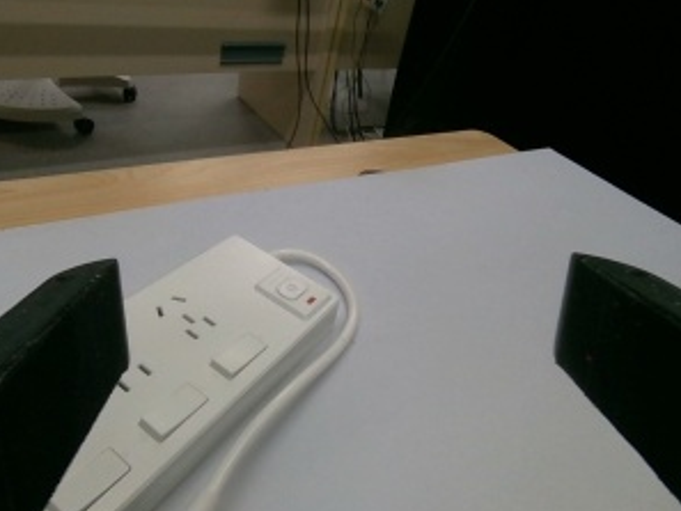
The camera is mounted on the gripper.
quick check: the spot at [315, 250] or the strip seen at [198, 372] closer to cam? The strip seen at [198, 372] is the nearer one.
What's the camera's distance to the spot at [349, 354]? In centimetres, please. About 30.0 cm from the camera.
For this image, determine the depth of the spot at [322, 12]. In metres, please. I'd say 1.493 m.
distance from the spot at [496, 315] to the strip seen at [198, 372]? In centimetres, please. My estimate is 21.7 cm.
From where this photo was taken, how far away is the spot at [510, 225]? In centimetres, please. About 46.4 cm.
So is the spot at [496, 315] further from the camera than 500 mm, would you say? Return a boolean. false
